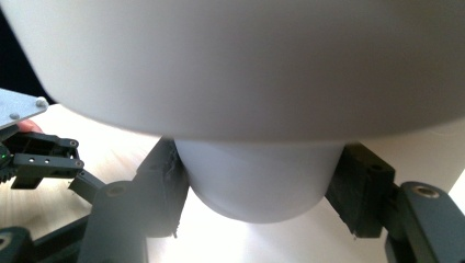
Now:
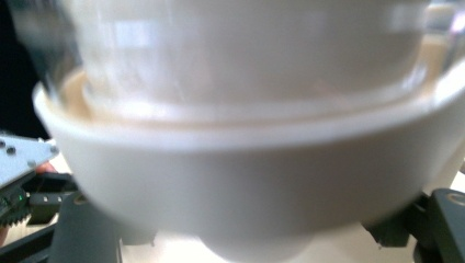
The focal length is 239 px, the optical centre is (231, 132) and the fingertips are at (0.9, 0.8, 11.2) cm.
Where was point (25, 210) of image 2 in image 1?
[9, 170]
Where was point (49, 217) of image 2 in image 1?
[36, 181]
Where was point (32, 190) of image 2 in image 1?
[17, 150]
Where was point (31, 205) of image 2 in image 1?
[15, 165]
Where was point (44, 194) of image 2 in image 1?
[30, 155]
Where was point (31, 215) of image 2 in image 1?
[15, 177]
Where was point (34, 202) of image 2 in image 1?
[19, 162]
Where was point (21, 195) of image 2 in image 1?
[4, 153]
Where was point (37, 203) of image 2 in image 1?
[22, 163]
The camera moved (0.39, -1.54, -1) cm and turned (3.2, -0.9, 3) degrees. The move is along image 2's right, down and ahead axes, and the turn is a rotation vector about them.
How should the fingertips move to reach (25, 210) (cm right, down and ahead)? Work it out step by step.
Match in image 1: (9, 170)
Lens distortion: small, but the point shifts too little to triangulate reliably
Depth by eye ≈ 18.4 cm
Right of the camera ≈ -16.0 cm
Down from the camera ≈ 6.1 cm
From the fingertips = (right, down, depth) - fingertips = (-16.0, 6.1, 18.4) - (0.9, 0.8, 11.2) = (-16.9, 5.3, 7.2) cm
Would closing now pinch that exact spot? no
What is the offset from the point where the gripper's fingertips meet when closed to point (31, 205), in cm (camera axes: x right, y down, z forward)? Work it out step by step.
Match in image 1: (15, 165)
Lens distortion: small
Corrected for the turn = (15, 165) rotated by (-3.2, 0.9, -3) degrees = (22, 189)
Disparity in y = 189 - 205 = -16 px
Pixels from centre = 189 - 132 = 57 px
Depth = (focal length * move down - pixels from centre * move ahead) / disparity = (239 * (-1.54) - 57 * (-1)) / (-16) = (-368.06 - (-57)) / (-16) = -311.06 / (-16) = 19.4 cm
Right of the camera ≈ -16.4 cm
Down from the camera ≈ 6.0 cm
From the fingertips = (right, down, depth) - fingertips = (-16.4, 6.0, 19.4) - (0.9, 0.8, 11.2) = (-17.3, 5.2, 8.2) cm
Would closing now pinch that exact spot? no
